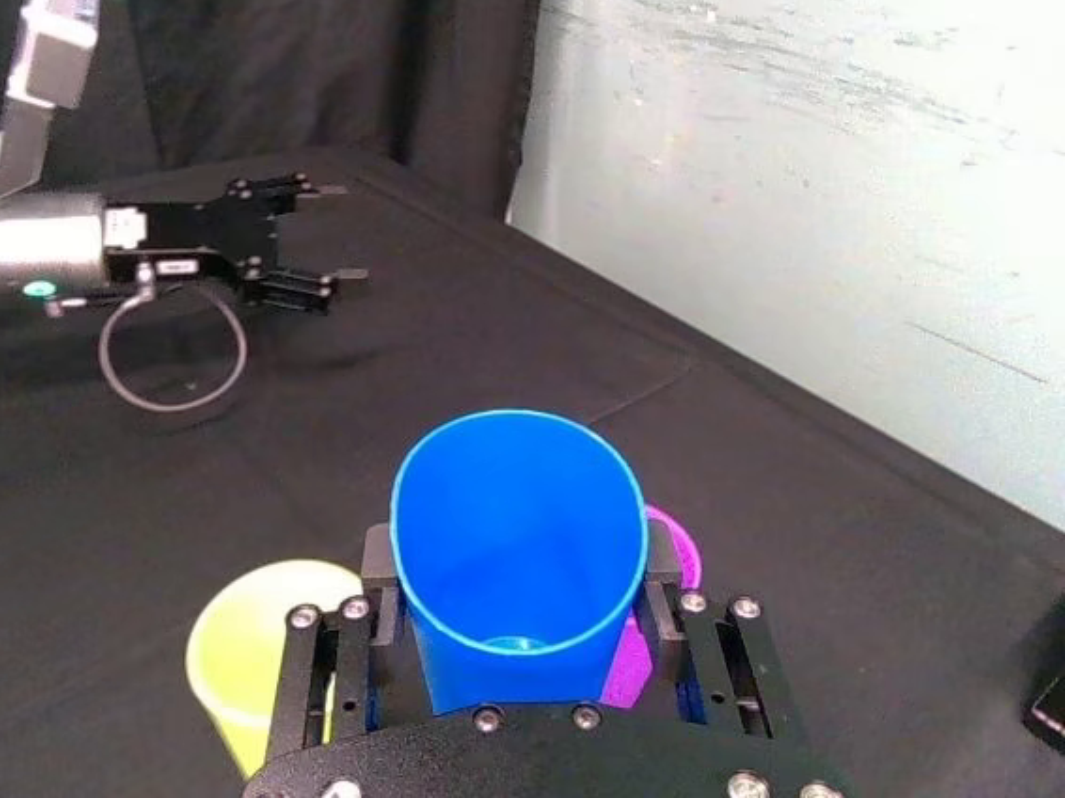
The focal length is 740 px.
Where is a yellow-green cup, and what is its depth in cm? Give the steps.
Position in the image: (266, 638)
Opposite edges: (212, 721), (302, 560)
Size in the image = sqrt((302 - 212)^2 + (721 - 560)^2) = 184 px
Actual size ≈ 6.2 cm
Depth = focal length * actual size / size in the image = 740 * 6.2 / 184 = 24.9 cm
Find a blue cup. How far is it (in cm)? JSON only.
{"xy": [516, 554], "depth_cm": 20.3}
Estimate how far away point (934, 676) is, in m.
0.341
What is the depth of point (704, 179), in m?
0.868
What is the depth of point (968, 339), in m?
0.676
